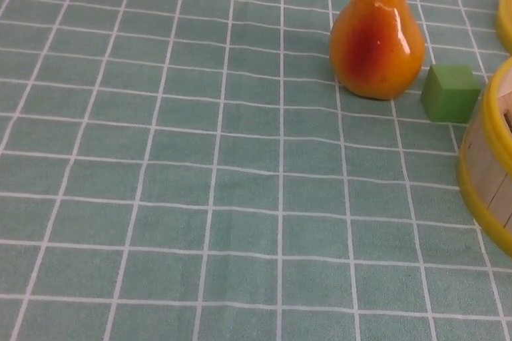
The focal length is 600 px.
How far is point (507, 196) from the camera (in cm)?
40.7
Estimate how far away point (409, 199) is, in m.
0.45
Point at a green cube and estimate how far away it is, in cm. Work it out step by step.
Location: (453, 87)
Edge pixels: (451, 64), (451, 122)
Apparent span = 122 - 64 = 58 px
Real span ≈ 4.7 cm
Distance = focal length * real span / apparent span = 600 * 4.7 / 58 = 48.6 cm
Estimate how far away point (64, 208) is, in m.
0.40
